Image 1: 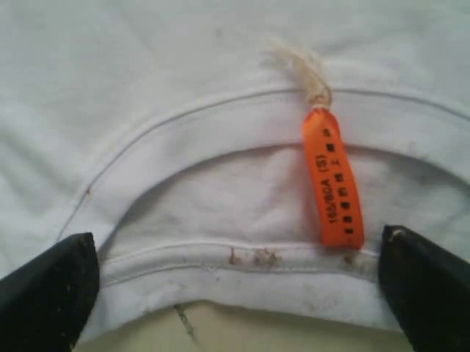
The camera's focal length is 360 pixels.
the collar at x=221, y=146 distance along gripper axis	2.0cm
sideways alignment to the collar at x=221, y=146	0.6cm left
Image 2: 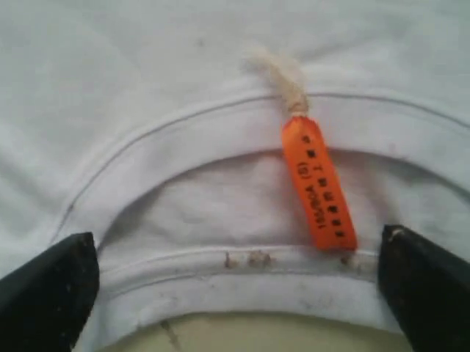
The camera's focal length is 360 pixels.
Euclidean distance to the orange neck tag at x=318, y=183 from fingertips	3.6cm
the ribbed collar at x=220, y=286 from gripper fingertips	1.6cm
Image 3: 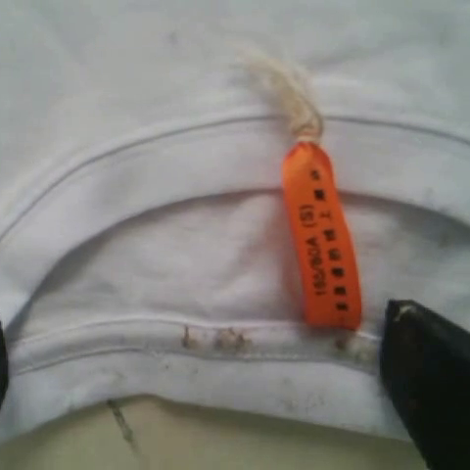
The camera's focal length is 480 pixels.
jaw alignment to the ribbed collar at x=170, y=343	0.7cm left, 1.0cm down
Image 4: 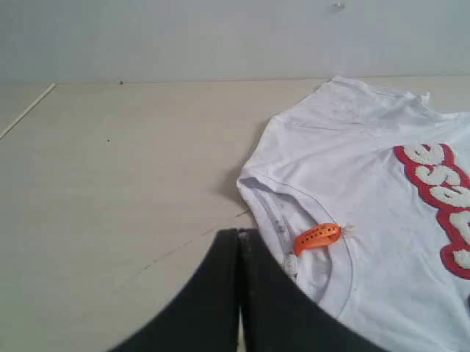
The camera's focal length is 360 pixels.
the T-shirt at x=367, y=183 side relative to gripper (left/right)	right
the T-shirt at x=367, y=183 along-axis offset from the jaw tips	27.2cm
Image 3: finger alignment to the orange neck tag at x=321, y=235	3.0cm right, 2.8cm up
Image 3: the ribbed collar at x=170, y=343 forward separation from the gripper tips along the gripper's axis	1.3cm
